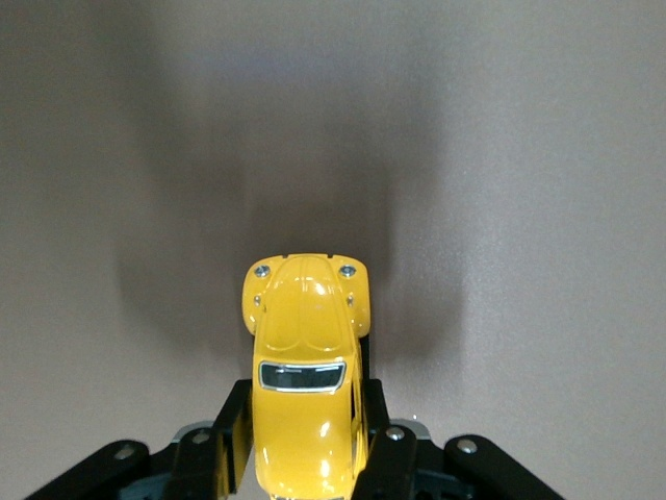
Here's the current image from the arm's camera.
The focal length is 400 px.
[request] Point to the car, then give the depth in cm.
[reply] (305, 365), 13.0 cm
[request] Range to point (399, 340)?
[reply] I'd estimate 16.3 cm.
